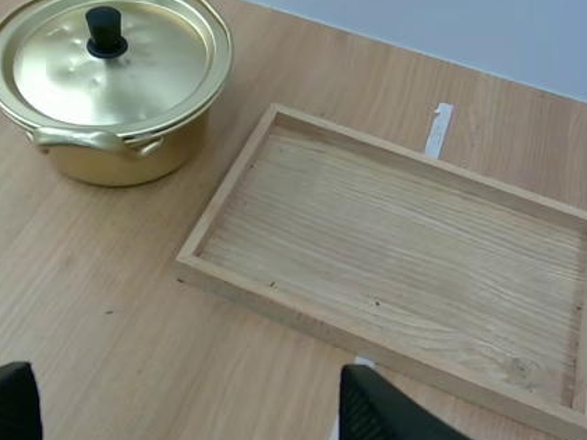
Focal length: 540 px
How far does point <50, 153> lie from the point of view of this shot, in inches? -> 13.9 inches.
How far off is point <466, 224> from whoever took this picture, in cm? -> 39.5 centimetres.
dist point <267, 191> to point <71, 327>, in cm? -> 16.3 centimetres.
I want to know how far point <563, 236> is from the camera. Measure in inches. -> 15.7 inches.
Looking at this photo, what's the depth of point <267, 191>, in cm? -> 39.4 centimetres.
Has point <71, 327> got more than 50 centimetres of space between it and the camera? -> No.
